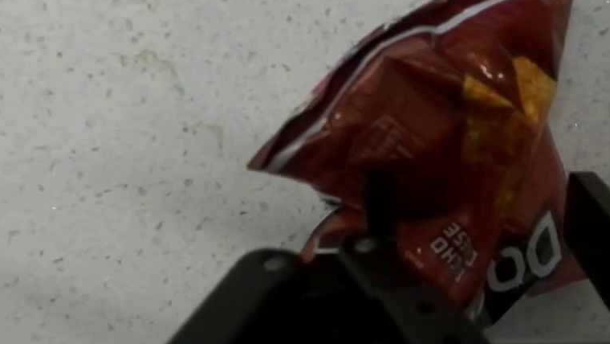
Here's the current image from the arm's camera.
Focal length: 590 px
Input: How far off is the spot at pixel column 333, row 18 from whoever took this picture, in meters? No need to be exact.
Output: 0.21 m
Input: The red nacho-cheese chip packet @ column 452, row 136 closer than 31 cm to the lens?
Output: yes
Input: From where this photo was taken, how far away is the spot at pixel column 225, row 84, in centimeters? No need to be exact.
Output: 23 cm
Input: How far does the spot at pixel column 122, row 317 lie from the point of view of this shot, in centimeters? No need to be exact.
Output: 27 cm
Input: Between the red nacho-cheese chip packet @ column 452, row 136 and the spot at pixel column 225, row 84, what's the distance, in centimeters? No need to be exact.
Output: 11 cm
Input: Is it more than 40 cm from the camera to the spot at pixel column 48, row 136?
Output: no
